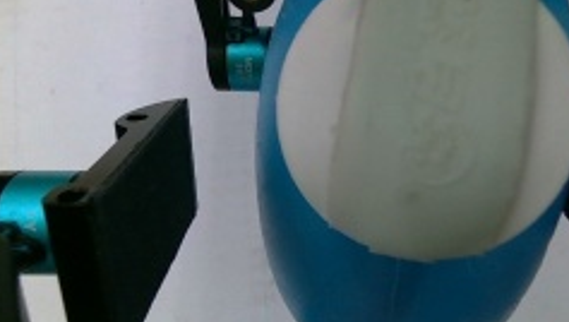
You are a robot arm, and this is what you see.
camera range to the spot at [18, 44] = 39.3cm
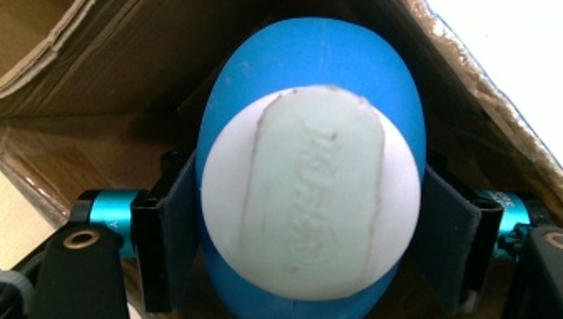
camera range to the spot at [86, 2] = 8.2cm
